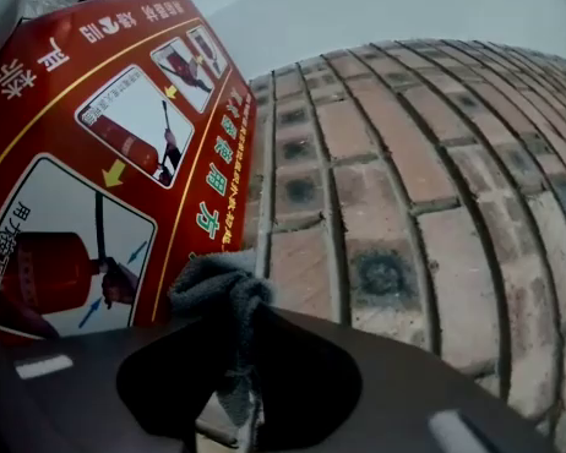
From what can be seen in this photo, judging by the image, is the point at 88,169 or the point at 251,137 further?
the point at 251,137

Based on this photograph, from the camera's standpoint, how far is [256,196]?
19.7 cm

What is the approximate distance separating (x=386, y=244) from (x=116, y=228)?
0.17 meters

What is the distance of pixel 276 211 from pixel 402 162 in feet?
0.43

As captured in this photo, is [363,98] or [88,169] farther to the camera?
[363,98]

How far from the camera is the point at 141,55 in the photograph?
0.227 ft

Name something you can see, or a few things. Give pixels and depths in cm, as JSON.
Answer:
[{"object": "cloth", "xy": [218, 285], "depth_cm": 10.3}]

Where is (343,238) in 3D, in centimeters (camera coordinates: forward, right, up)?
(15.0, 4.9, -0.9)

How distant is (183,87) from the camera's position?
0.355ft

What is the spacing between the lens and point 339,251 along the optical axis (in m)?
0.15

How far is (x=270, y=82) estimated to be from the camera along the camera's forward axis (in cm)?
33.6

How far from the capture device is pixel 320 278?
14.2 cm

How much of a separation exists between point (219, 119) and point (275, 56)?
35.6cm

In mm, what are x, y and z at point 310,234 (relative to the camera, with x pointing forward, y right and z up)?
(160, 24, -7)

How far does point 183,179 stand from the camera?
10.1cm

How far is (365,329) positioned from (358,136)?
0.19m

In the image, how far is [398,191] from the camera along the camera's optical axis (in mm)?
153

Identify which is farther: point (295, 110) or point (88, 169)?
point (295, 110)
